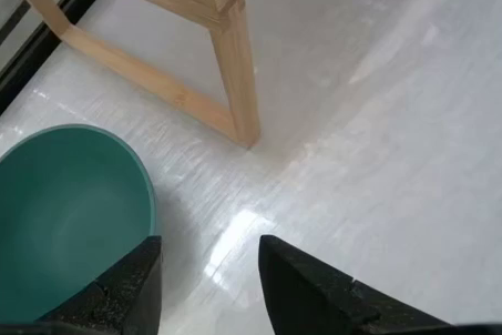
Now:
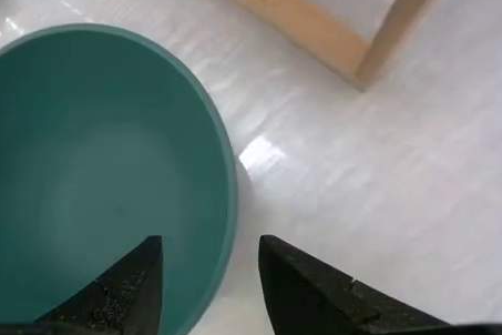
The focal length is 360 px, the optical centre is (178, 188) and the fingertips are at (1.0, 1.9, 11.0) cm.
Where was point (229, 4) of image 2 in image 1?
[161, 104]
